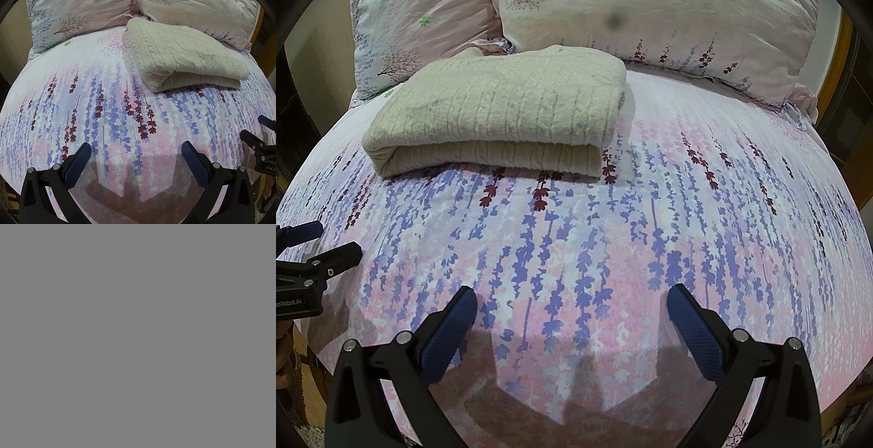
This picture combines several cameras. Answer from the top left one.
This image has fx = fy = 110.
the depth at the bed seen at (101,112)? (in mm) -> 130
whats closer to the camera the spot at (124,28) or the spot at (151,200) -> spot at (151,200)
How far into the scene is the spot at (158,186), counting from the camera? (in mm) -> 90
